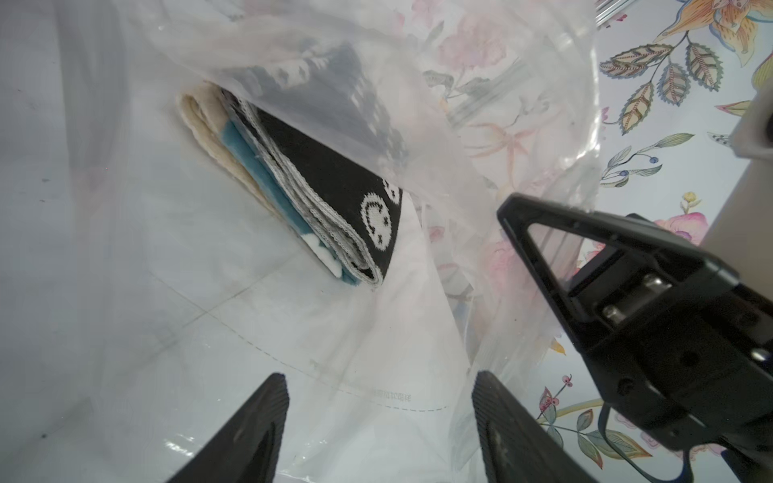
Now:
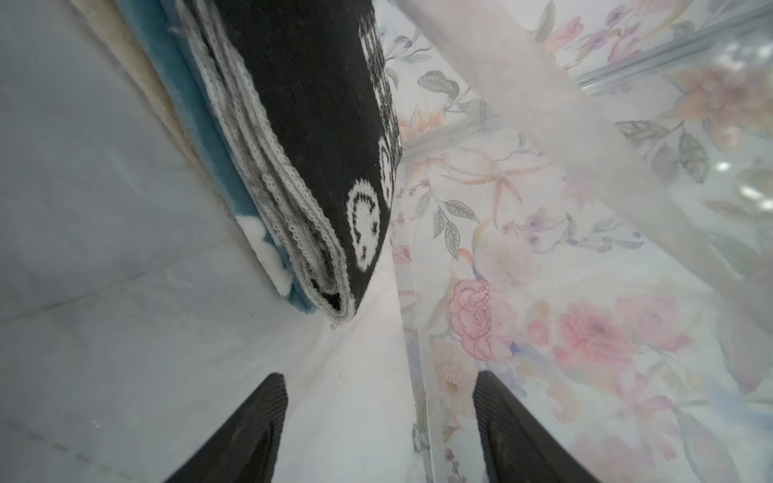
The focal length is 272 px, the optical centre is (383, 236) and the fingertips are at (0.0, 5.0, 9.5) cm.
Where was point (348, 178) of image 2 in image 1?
[359, 196]
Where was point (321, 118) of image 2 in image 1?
[334, 168]
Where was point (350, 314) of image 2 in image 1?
[381, 280]
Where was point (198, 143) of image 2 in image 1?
[274, 201]
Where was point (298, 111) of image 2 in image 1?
[320, 171]
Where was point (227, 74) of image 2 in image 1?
[282, 165]
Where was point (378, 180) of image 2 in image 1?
[382, 188]
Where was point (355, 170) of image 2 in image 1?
[363, 189]
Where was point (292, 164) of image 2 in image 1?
[324, 200]
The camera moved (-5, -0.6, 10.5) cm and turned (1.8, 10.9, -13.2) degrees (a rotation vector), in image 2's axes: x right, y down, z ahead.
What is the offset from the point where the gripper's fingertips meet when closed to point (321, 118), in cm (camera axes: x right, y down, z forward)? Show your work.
In image 1: (334, 168)
Lens distortion: small
Without the rotation = (334, 168) rotated by (-1.8, -10.9, 13.2) degrees = (296, 158)
Disparity in y = 158 - 118 = 40 px
Pixels from centre = 158 - 236 = -78 px
Depth = (focal length * move down - pixels from centre * move ahead) / disparity = (272 * (-0.6) - (-78) * 10.5) / 40 = (-163.2 - (-819)) / 40 = 655.8 / 40 = 16.4 cm
Right of the camera ≈ -3.8 cm
Down from the camera ≈ -6.7 cm
Offset = (right, down, depth) - fingertips = (-3.8, -6.7, 16.4) - (0.0, 5.0, 9.5) = (-3.8, -11.7, 6.9) cm
Would the fingertips close on that exact spot? no
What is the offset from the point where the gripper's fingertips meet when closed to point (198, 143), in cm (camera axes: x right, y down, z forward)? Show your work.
In image 1: (274, 201)
Lens distortion: small
Without the rotation = (274, 201) rotated by (-1.8, -10.9, 13.2) degrees = (221, 174)
Disparity in y = 174 - 143 = 31 px
Pixels from centre = 174 - 236 = -62 px
Depth = (focal length * move down - pixels from centre * move ahead) / disparity = (272 * (-0.6) - (-62) * 10.5) / 31 = (-163.2 - (-651)) / 31 = 487.8 / 31 = 15.7 cm
Right of the camera ≈ -10.7 cm
Down from the camera ≈ -5.0 cm
Offset = (right, down, depth) - fingertips = (-10.7, -5.0, 15.7) - (0.0, 5.0, 9.5) = (-10.7, -10.0, 6.2) cm
Would the fingertips close on that exact spot? no
